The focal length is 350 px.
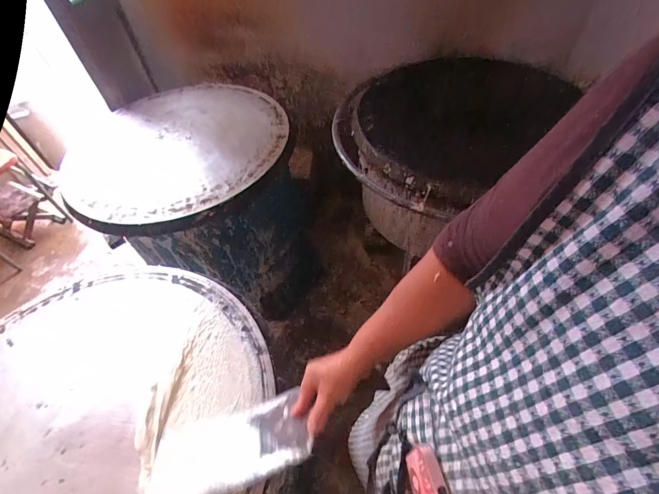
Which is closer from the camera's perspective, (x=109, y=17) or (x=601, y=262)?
(x=601, y=262)

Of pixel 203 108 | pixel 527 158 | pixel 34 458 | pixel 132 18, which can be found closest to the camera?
pixel 527 158

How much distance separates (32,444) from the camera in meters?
0.518

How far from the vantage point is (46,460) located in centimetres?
50.4

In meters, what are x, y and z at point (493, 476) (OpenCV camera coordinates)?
(0.091, 0.127, 0.192)

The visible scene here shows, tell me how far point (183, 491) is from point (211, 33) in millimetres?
1410

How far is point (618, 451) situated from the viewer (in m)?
0.138

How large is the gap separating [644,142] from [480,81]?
2.170 ft

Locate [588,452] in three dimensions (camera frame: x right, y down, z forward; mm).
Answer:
(110, 87, 147)

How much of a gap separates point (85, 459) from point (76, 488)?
1.37 inches

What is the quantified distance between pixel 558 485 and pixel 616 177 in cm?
14.1

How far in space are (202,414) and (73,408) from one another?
0.683 feet

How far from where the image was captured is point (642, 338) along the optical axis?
13.8cm

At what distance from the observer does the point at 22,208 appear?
182.7cm

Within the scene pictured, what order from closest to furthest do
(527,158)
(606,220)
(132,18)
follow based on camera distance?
(606,220), (527,158), (132,18)

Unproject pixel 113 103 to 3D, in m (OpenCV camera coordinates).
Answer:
(-0.761, -0.507, 1.219)

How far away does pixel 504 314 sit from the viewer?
20.1 centimetres

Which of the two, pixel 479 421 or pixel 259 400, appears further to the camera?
pixel 259 400

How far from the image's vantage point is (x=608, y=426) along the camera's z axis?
141 millimetres

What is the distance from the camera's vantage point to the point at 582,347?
0.514ft

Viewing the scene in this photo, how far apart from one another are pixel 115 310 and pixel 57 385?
0.151m

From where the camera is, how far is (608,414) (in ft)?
0.465

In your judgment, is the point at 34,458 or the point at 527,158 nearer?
the point at 527,158
